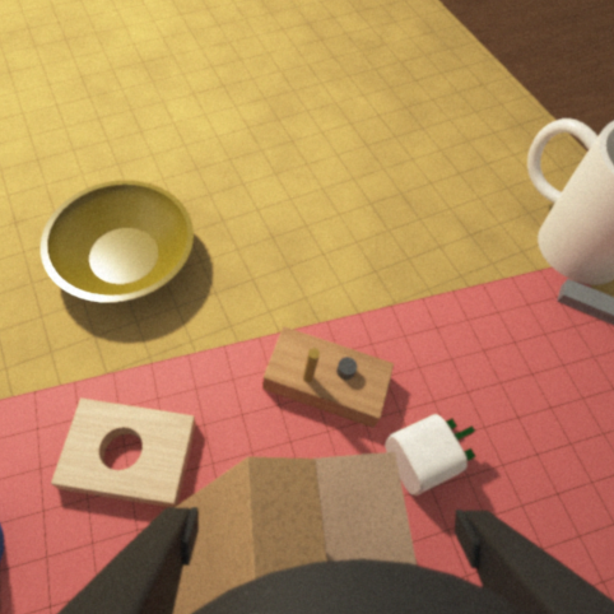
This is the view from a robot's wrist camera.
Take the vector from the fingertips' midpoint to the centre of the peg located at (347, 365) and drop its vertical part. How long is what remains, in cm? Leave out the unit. 13.1
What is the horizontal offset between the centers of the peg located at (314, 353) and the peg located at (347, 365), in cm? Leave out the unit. 2.6
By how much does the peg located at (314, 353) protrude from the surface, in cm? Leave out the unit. 4.0
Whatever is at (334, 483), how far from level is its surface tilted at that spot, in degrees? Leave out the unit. 0
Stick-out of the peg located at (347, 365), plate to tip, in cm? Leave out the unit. 1.0
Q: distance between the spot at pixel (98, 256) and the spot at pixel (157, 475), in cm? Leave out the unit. 17.9
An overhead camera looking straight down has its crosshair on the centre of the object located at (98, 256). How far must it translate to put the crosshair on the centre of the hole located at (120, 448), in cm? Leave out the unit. 15.4
